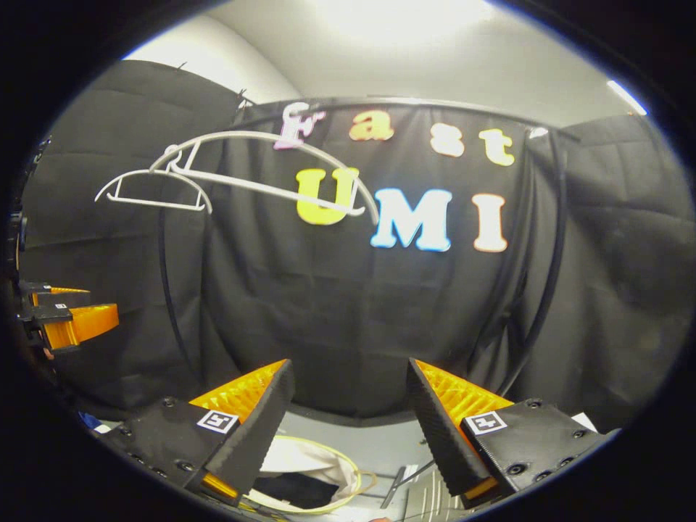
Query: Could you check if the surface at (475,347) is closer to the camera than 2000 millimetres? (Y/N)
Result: Y.
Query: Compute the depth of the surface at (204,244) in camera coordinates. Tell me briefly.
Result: 1040 millimetres.
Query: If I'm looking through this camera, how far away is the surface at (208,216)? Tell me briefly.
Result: 1045 millimetres from the camera.
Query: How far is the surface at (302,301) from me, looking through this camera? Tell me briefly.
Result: 1010 millimetres from the camera.
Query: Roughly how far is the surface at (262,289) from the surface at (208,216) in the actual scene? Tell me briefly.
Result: It's about 533 millimetres.
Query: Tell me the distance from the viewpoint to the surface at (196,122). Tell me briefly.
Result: The surface at (196,122) sits about 816 millimetres away.
